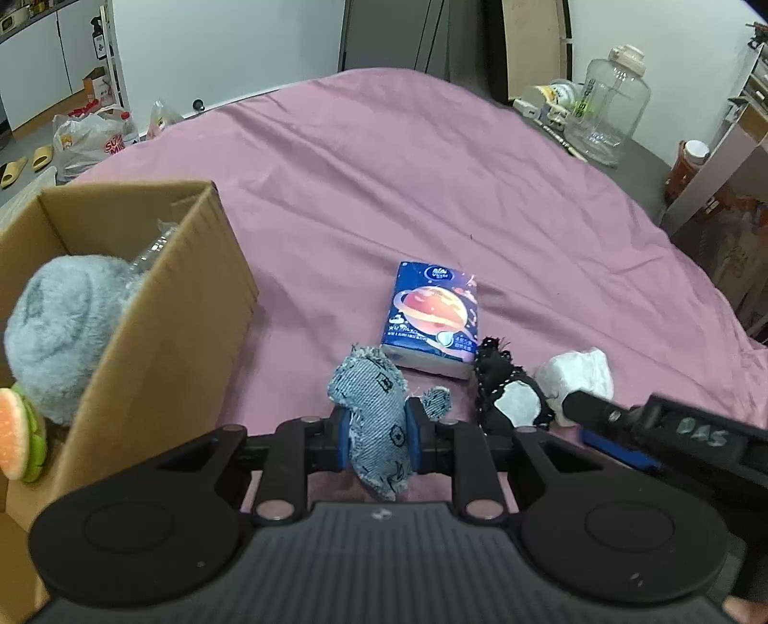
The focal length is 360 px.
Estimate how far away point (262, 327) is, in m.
0.198
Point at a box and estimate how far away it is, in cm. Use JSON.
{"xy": [153, 395], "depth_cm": 10.4}
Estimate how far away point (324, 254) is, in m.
0.230
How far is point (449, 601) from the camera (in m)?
0.038
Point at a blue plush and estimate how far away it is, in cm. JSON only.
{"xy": [366, 382], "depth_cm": 13.3}
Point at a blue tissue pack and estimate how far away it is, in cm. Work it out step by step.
Location: (430, 332)
Edge pixels: (389, 308), (476, 328)
Size in the image = √((476 - 389)² + (328 - 308)²) = 89 px
Real size ≈ 4.8 cm
Depth = focal length · real size / size in the image = 360 · 4.8 / 89 = 19.4 cm
